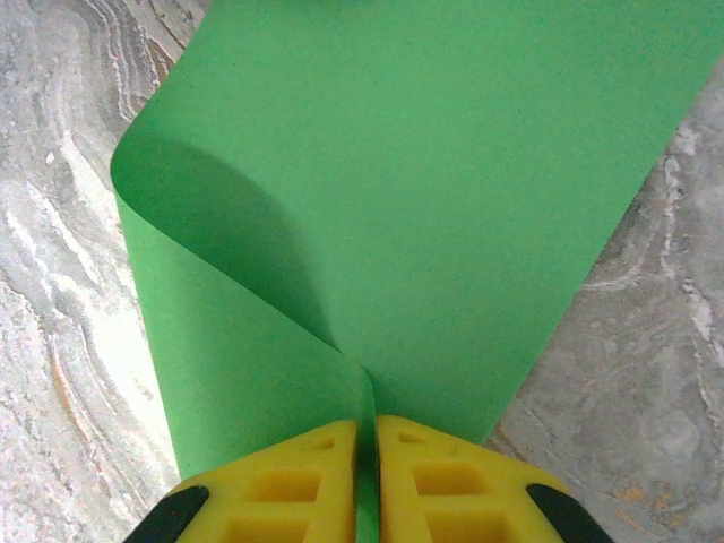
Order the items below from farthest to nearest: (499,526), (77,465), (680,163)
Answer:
(77,465), (680,163), (499,526)

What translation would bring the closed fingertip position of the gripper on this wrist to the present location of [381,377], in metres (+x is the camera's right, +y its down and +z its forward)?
(0.003, -0.013, 0.000)

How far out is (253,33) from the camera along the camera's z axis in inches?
3.82

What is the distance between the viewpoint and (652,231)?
8.4 cm

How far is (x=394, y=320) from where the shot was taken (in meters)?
0.09

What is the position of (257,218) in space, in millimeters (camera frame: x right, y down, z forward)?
(-24, -12, 99)

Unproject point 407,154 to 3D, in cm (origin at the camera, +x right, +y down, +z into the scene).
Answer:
(0.9, -2.4, 9.1)

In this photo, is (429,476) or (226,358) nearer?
(429,476)

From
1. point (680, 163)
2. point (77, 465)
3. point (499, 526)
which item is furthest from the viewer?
point (77, 465)

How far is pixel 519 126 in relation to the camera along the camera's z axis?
0.09 m

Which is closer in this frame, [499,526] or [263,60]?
[499,526]

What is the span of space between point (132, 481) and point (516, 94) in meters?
0.12

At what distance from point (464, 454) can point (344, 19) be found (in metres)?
0.09

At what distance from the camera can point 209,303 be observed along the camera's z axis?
10.0cm

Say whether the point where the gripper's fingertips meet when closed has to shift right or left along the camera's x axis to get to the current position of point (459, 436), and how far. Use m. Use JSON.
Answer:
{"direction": "right", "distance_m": 0.019}

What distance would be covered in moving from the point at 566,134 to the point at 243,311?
0.08m

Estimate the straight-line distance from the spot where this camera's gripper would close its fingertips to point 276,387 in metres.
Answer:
0.02

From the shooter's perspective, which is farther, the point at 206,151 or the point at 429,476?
the point at 206,151

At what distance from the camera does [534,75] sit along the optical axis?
0.09 m

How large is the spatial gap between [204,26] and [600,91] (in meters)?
0.09

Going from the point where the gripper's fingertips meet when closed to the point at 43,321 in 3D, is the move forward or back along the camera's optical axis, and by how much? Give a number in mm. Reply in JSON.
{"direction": "forward", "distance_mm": 19}

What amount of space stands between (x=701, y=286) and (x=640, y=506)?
4.4 cm

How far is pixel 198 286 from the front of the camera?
3.98 inches

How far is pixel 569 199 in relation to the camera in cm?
8.5

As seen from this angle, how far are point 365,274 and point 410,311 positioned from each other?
1.2 cm

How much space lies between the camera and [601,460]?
0.09m

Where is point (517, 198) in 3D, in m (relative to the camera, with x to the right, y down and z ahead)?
(0.030, -0.014, 0.087)
